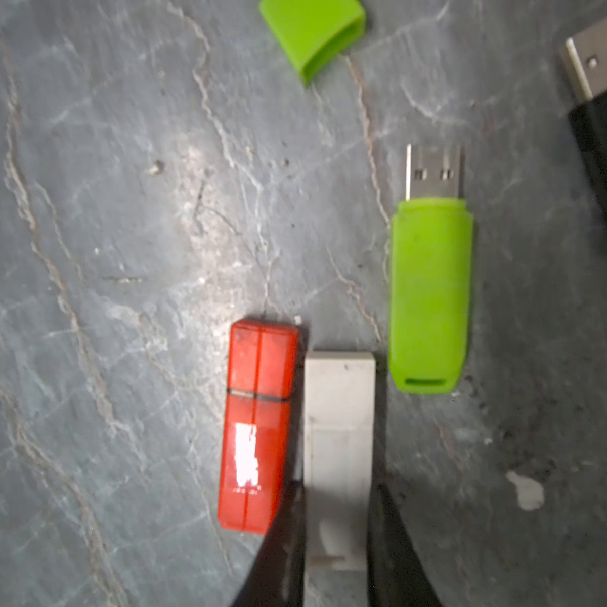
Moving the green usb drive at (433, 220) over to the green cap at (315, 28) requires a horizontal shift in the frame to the left.
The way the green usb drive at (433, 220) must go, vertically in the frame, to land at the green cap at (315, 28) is up.
